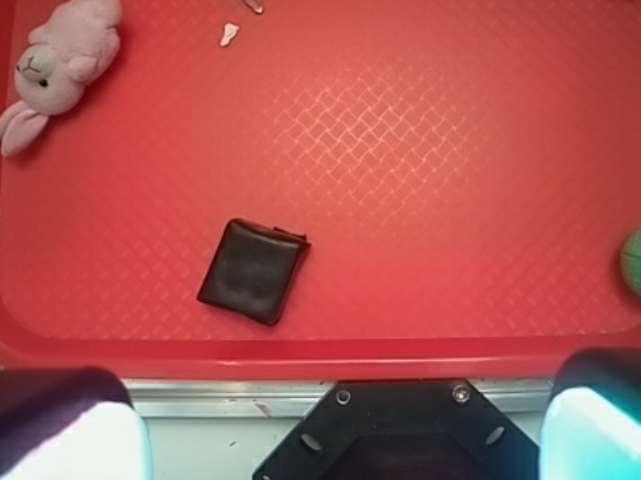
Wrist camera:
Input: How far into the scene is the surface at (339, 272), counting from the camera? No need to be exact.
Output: About 30 centimeters.
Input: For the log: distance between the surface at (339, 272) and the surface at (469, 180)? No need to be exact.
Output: Around 9 centimeters.
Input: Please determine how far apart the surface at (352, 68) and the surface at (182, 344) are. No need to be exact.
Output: That's roughly 19 centimeters.
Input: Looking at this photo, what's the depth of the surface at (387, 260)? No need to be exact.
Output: 30 centimeters.
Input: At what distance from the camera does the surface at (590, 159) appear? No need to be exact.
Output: About 29 centimeters from the camera.
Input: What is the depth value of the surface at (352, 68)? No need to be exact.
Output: About 30 centimeters.
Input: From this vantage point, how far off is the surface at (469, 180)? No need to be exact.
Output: Its depth is about 30 centimeters.
